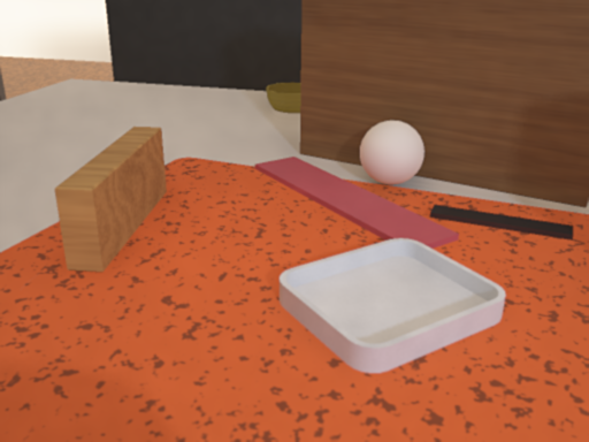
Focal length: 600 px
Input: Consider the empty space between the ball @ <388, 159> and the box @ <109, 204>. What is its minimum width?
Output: ~120 mm
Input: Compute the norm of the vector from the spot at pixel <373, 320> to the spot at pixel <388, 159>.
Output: ~147 mm
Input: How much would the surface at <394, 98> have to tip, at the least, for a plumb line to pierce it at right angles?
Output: ~90°
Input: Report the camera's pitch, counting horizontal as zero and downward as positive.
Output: ~24°
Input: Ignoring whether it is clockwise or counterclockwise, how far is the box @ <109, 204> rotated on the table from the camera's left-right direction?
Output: ~85°
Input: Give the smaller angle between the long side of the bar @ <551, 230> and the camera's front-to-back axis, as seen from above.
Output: ~68°
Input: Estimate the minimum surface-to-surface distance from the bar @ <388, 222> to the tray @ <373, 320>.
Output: ~5 mm
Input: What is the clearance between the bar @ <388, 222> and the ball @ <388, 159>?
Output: ~12 mm
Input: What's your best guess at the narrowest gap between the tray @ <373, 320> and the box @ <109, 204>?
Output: ~83 mm
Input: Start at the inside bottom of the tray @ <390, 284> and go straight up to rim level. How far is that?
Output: ~8 mm
